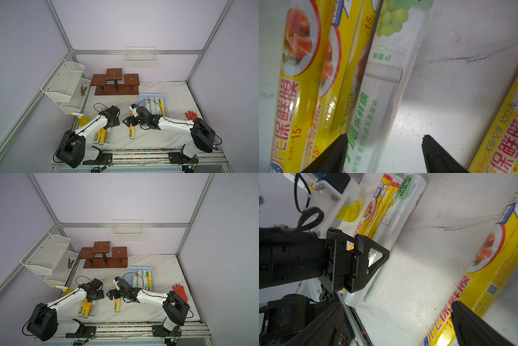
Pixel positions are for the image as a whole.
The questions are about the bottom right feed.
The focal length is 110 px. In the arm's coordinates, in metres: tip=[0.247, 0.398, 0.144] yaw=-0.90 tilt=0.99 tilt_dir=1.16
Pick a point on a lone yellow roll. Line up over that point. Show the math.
Lone yellow roll: pixel (496, 252)
Going straight down, the gripper lands at: (440, 299)
Gap right in the picture ≈ 0.084 m
Gap up in the picture ≈ 0.052 m
Picture right, in the arm's axes = (cos(yaw), sin(yaw)) = (cos(-0.90), sin(-0.90)) = (0.622, -0.783)
Picture up, in the arm's axes = (-sin(yaw), cos(yaw)) = (0.783, 0.622)
Move = gap right · picture right + gap up · picture up = 0.084 · (0.622, -0.783) + 0.052 · (0.783, 0.622) = (0.093, -0.033) m
New position = tip + move = (0.247, 0.398) + (0.093, -0.033) = (0.340, 0.365) m
Distance to move = √(0.093² + (-0.033)²) = 0.099 m
Lined up to begin with (within 0.02 m)? 0.099 ≥ 0.02, so no
